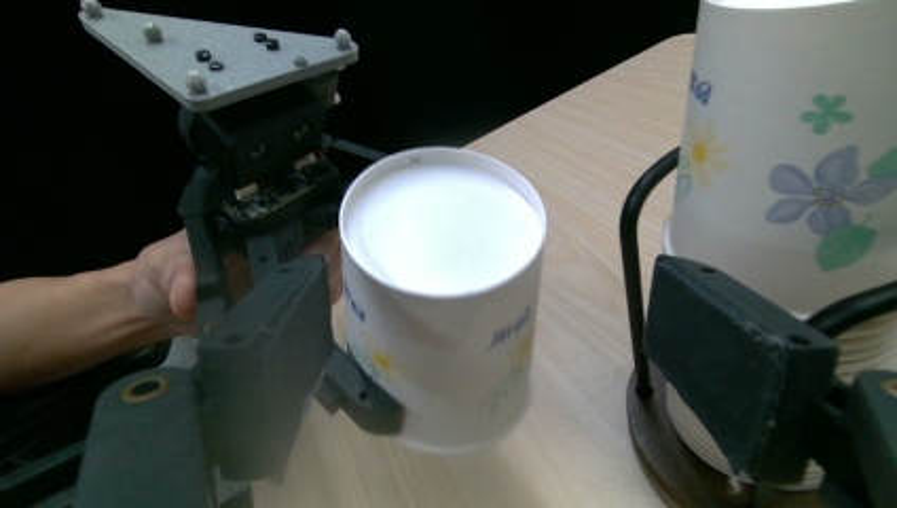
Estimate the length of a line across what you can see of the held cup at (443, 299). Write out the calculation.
Actual size ≈ 9.0 cm
Edges: (443, 149), (443, 445)
Size in pixels = 445 - 149 = 296 px
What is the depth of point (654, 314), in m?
0.094
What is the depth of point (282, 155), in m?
0.180
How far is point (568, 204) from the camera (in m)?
0.381
